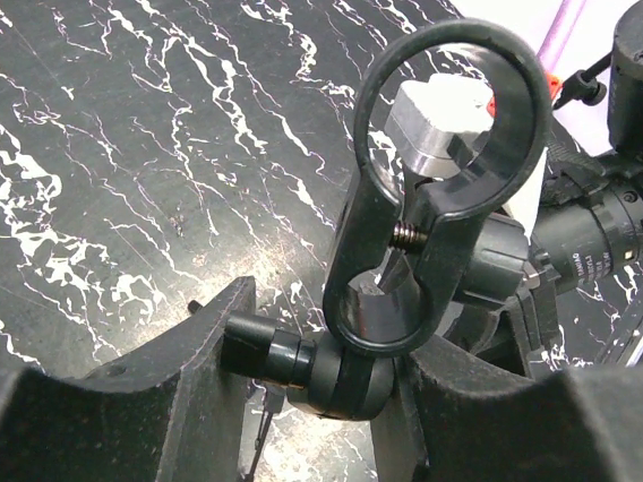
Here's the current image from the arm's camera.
Please tell me the depth of the spot at x=91, y=49 as seen from the camera. A rough figure will do.
Answer:
0.43 metres.
How far does the spot at x=91, y=49 sit from the spot at x=176, y=353? A rough figure will do.
Answer:
Around 0.46 metres, point to point.
Depth of the spot at x=101, y=46 from the viewer? A rough figure will do.
Answer:
That's 0.44 metres.
is the camera less than 0.24 metres away from the spot at x=146, y=67
True or false?
Answer:
False
Is it the spot at x=440, y=411 or the spot at x=320, y=323 that's farther from the camera?
Answer:
The more distant is the spot at x=320, y=323.
